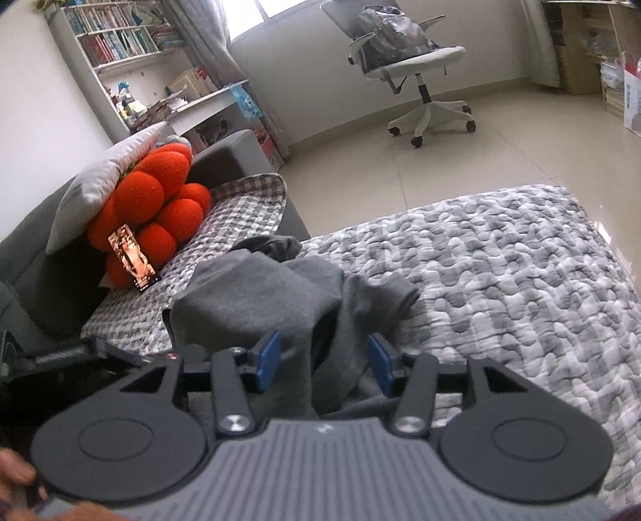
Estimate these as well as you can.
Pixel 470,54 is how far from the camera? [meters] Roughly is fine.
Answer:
approximately 1.59 meters
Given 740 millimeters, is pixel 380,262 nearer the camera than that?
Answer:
yes
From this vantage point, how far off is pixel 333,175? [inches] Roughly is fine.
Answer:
approximately 66 inches
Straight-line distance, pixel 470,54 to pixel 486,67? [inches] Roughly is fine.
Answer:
approximately 6 inches
